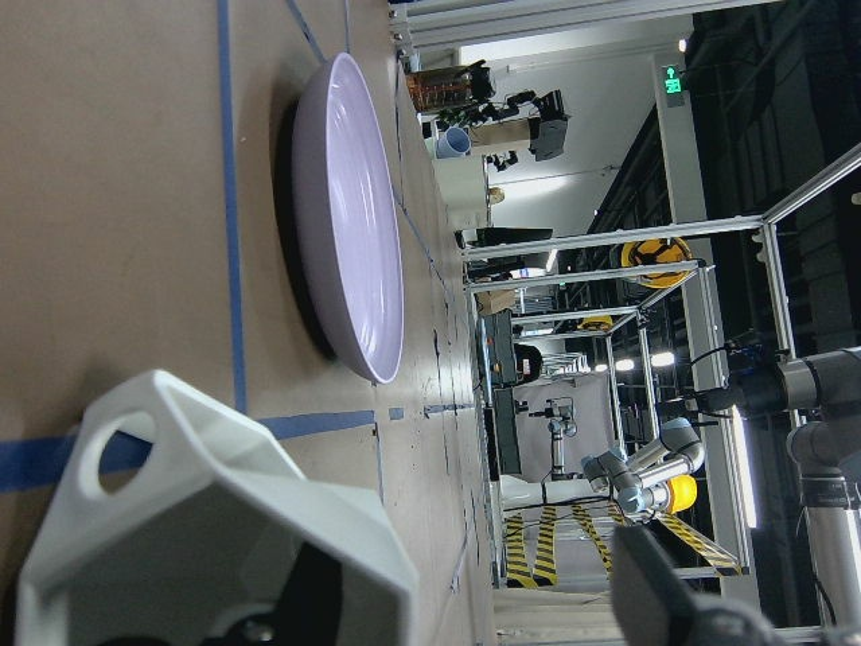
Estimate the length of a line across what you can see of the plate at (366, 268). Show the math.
Actual size ≈ 16.5 cm
Edge pixels: (325, 64), (367, 377)
Size in the image = √((367 − 325)² + (377 − 64)²) = 316 px
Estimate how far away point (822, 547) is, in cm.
99.0
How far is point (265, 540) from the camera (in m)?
0.13
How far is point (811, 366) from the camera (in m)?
0.92
